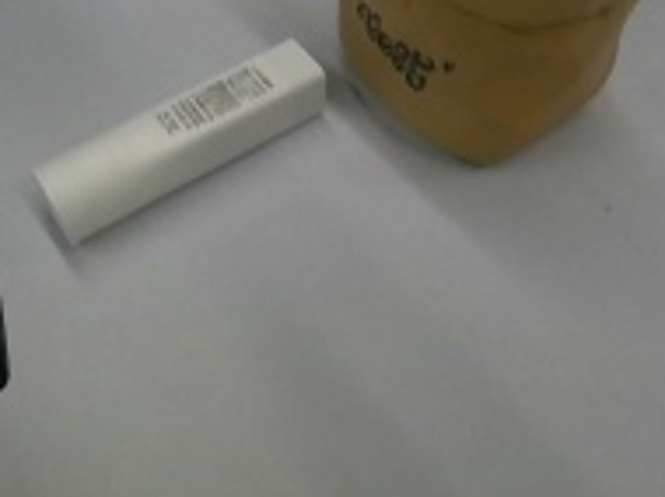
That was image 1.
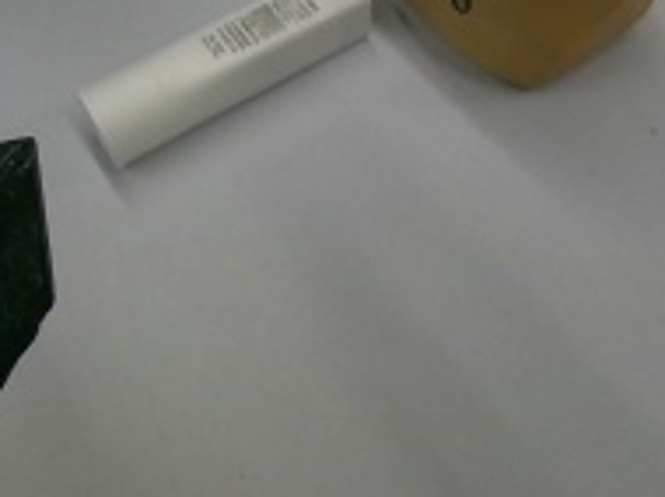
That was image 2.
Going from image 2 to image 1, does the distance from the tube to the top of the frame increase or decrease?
increase
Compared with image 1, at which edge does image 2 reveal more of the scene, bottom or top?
bottom
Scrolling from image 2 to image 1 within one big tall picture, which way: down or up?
up
